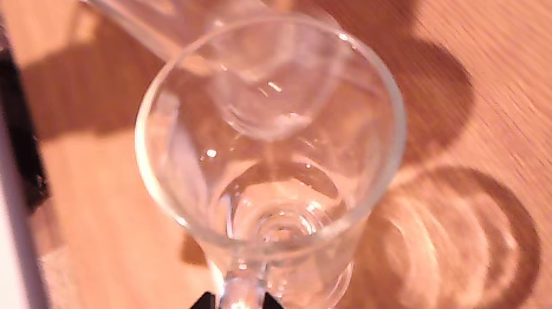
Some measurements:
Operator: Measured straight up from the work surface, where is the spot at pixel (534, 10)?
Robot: 0.0 cm
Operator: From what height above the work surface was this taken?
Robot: 23.9 cm
